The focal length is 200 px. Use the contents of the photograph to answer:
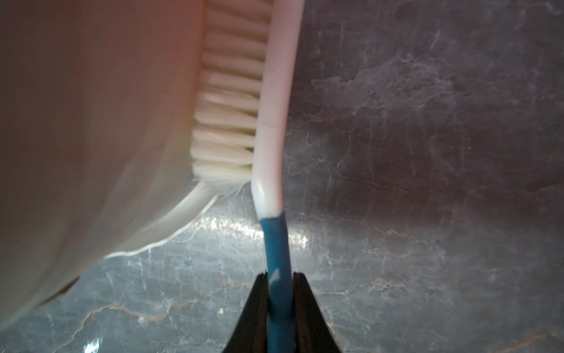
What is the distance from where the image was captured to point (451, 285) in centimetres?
15.6

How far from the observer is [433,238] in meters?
0.15

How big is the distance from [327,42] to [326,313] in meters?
0.19

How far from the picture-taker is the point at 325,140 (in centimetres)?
14.2

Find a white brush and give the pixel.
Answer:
[275, 91]

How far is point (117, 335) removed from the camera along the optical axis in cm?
16.8

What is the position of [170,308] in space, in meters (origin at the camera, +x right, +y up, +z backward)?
(-0.089, -0.104, -0.163)

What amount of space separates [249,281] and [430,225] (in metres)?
0.14

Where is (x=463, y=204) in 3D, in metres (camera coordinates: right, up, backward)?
(0.137, -0.021, -0.147)

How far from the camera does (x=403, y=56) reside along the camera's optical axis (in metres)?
0.13

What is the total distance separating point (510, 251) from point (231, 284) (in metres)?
0.22

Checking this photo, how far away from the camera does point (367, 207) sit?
148mm

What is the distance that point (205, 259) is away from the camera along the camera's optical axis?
0.16m

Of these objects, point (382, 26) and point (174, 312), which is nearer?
point (382, 26)

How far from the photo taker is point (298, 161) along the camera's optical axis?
14.4 cm

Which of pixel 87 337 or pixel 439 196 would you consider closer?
pixel 439 196

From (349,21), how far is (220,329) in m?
0.24

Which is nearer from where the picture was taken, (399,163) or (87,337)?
(399,163)
